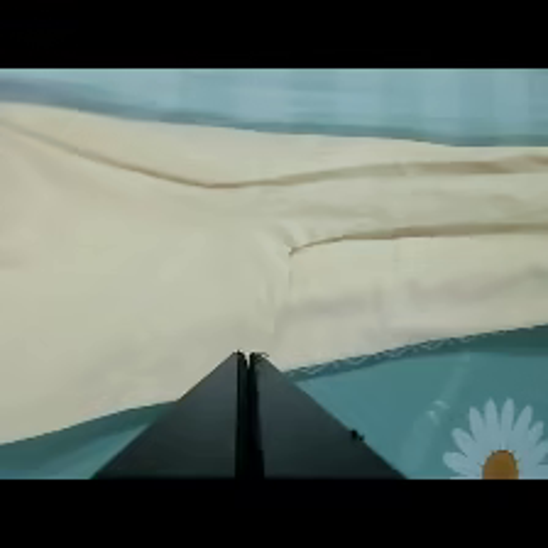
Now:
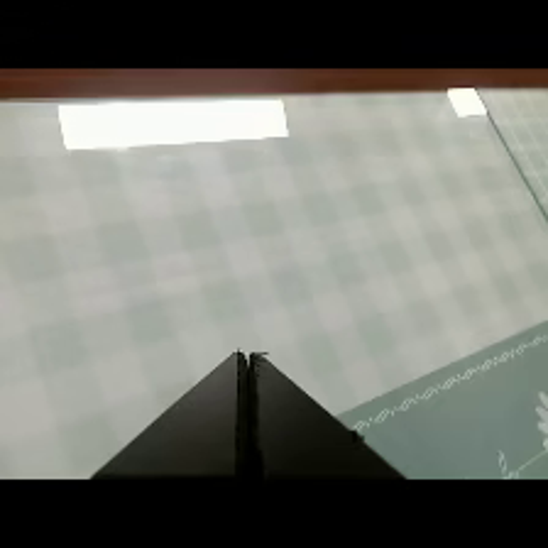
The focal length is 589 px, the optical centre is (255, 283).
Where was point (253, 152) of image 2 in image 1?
out of view
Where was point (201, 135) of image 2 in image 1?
out of view
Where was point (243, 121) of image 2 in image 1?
out of view
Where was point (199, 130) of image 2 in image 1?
out of view
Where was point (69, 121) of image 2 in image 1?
out of view
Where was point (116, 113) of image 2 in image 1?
out of view
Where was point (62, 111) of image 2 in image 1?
out of view
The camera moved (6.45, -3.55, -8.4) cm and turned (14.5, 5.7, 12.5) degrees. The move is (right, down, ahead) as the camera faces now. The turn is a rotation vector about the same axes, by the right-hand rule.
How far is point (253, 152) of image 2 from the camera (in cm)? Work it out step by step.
Same point in image 1: out of view, so can't triangulate
Depth by eye ≈ 61.1 cm
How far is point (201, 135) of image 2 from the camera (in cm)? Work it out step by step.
Same point in image 1: out of view, so can't triangulate
Depth by eye ≈ 58.8 cm
